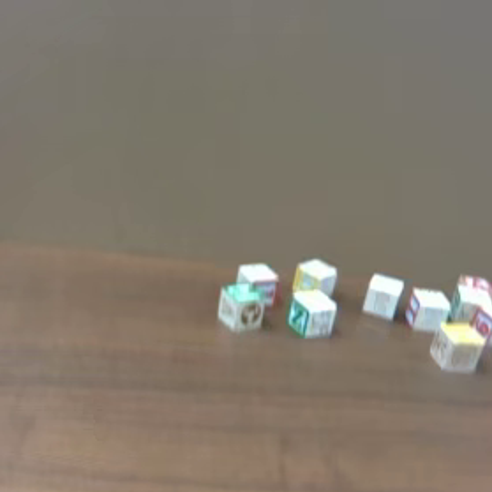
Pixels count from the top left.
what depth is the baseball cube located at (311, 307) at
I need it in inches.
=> 19.6 in
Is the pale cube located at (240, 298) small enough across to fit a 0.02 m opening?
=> No
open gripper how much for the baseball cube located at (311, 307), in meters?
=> 0.038 m
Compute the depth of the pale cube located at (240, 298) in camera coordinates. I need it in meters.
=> 0.496 m
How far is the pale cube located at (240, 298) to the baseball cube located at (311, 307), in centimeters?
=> 6.2 cm
